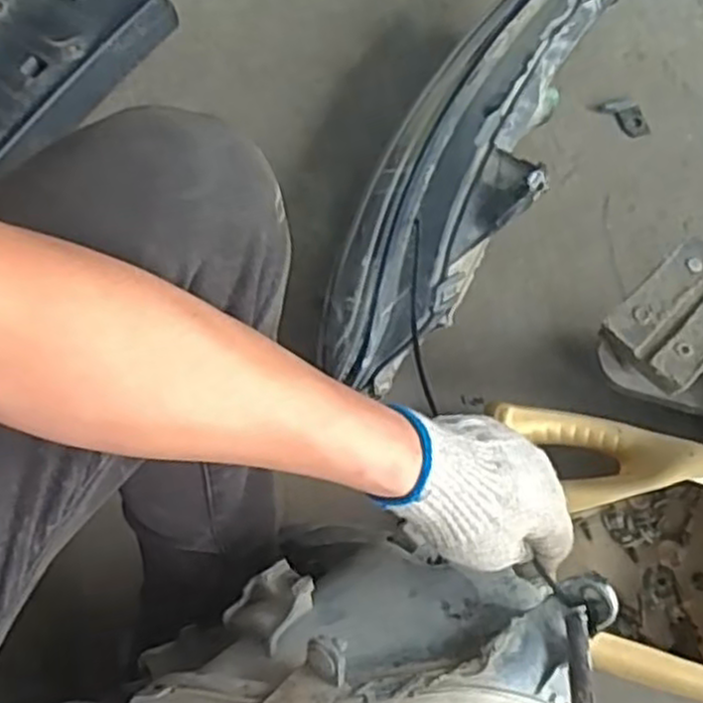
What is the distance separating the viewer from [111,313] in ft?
1.008

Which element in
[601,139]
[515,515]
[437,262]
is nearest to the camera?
[515,515]

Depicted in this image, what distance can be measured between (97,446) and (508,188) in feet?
1.562

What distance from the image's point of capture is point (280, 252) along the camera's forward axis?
0.408 m

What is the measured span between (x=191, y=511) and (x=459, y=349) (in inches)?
14.91

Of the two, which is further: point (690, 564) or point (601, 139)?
point (601, 139)

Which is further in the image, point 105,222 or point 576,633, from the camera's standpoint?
point 576,633

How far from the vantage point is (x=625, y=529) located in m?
0.733

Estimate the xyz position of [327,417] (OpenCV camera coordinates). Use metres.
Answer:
(-0.011, 0.031, 0.365)

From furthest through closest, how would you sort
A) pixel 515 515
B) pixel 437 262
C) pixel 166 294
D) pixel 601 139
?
pixel 601 139 → pixel 437 262 → pixel 515 515 → pixel 166 294

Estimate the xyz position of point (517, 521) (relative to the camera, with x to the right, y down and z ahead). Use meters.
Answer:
(0.090, 0.092, 0.418)

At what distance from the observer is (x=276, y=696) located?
16.47 inches

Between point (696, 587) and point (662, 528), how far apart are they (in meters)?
0.059

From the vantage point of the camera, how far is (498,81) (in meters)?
0.724

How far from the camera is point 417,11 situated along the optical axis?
0.922 meters

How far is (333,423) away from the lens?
14.45 inches

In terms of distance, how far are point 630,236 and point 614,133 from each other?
13.1 cm

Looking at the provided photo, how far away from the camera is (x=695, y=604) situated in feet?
2.339

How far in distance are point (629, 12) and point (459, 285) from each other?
19.09 inches

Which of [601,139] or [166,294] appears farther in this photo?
[601,139]

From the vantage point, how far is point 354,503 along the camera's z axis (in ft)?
2.400

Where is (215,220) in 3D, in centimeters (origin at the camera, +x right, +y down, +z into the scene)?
(-6.3, -6.1, 36.4)

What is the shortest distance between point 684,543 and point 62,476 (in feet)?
1.960
